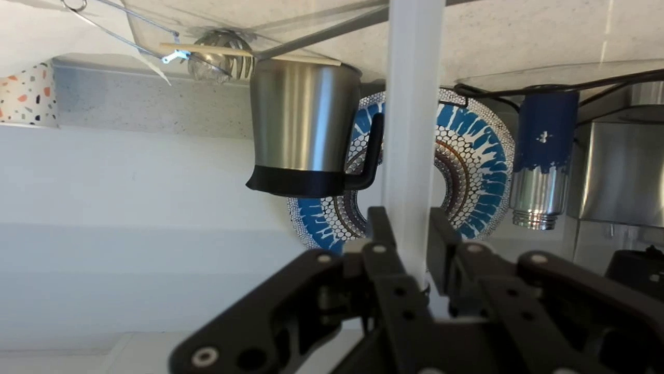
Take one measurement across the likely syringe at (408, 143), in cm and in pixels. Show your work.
Real size ~ 2.1 cm
Edge pixels: (383, 142), (433, 145)
Size in the image = sqrt((433 - 383)**2 + (145 - 142)**2) = 50 px
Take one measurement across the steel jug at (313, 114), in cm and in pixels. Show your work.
Real size ~ 17.0 cm
Edge pixels: (310, 198), (315, 61)
Size in the image = sqrt((315 - 310)**2 + (198 - 61)**2) = 137 px
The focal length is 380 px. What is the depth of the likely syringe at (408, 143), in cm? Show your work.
Distance = focal length * real size / size in the image = 380 * 2.1 / 50 = 16.0 cm
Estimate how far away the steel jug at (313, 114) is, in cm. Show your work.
Distance = focal length * real size / size in the image = 380 * 17.0 / 137 = 47.2 cm
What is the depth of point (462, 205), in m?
0.72
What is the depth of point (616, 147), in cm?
57.5
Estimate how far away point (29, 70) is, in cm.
53.9
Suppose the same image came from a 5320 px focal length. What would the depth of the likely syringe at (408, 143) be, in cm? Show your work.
Distance = focal length * real size / size in the image = 5320 * 2.1 / 50 = 223.4 cm
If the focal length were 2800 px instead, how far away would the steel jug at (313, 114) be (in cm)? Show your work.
Distance = focal length * real size / size in the image = 2800 * 17.0 / 137 = 347.4 cm
